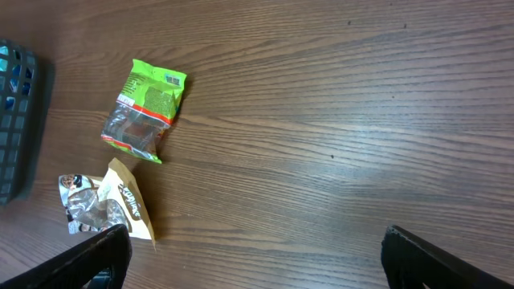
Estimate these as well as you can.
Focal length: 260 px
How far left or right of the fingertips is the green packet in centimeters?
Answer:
18.9 centimetres left
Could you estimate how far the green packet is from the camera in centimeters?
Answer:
43.5 centimetres
